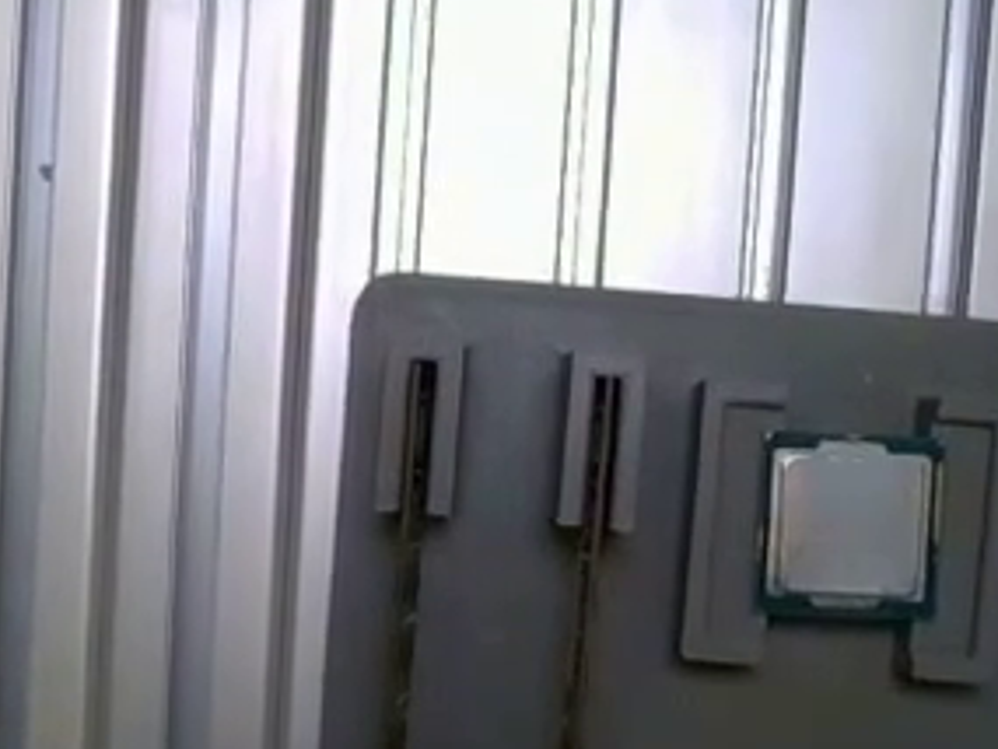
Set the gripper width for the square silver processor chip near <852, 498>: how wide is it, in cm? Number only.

3.3

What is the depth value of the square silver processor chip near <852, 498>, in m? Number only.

0.276

